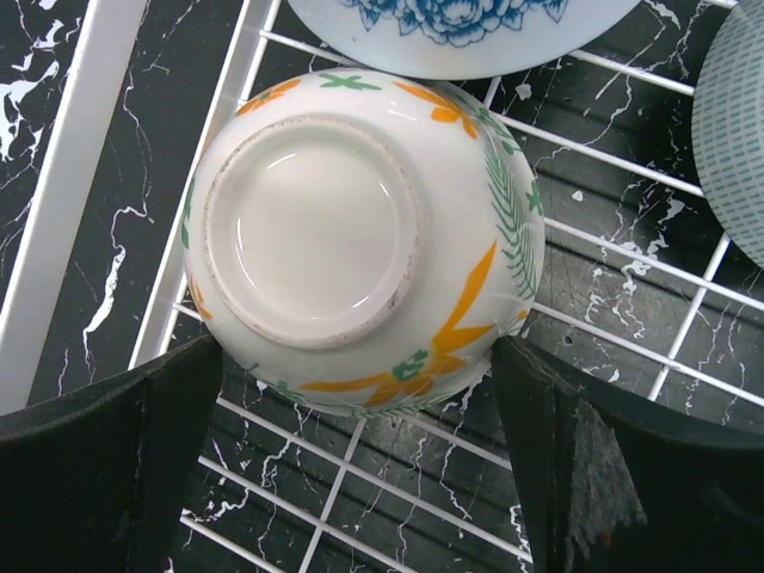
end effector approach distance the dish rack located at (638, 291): 3.5 cm.
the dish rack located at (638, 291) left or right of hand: Right.
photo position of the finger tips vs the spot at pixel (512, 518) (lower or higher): Higher.
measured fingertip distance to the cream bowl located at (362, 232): 5.2 cm.
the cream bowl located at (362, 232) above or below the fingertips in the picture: Above.
